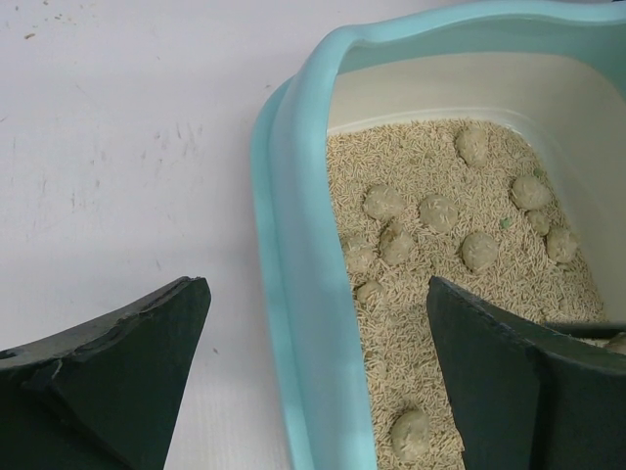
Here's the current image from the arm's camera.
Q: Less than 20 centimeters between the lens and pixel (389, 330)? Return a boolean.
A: False
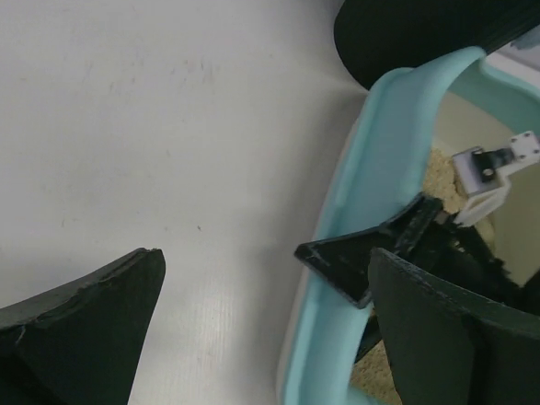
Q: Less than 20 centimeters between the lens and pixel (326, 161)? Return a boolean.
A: False
